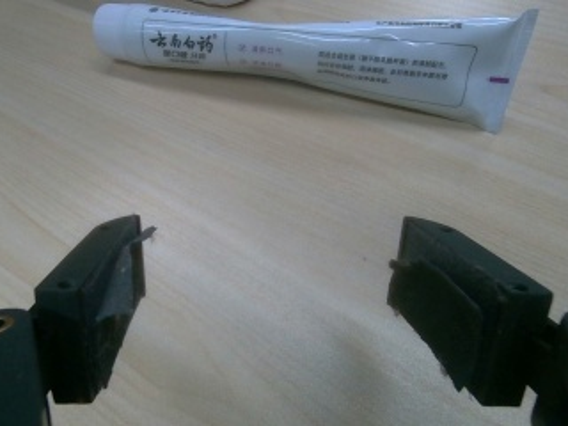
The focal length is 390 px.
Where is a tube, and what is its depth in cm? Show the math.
Location: (320, 57)
Edges: (151, 66), (516, 71)
Size in the image = sqrt((516 - 151)**2 + (71 - 66)**2) = 365 px
Physical size ~ 16.5 cm
Distance = focal length * physical size / size in the image = 390 * 16.5 / 365 = 17.6 cm
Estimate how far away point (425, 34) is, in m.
0.155
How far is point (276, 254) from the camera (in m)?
0.146
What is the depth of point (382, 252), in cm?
14.3
